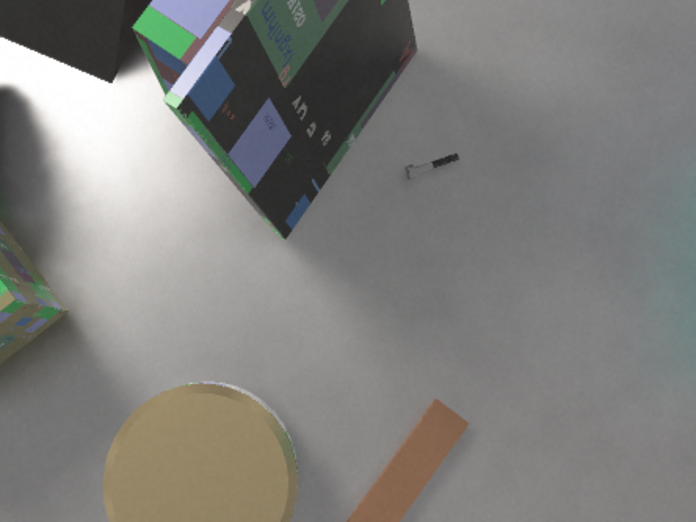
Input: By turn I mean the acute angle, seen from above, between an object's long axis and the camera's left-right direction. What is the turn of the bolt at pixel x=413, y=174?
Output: 19 degrees
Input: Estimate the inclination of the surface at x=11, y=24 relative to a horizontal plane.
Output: 46 degrees
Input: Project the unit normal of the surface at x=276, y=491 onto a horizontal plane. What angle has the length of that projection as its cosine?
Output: 90 degrees
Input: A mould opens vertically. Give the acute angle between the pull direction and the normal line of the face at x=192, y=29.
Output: 0 degrees
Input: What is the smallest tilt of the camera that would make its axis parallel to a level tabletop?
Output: 82 degrees
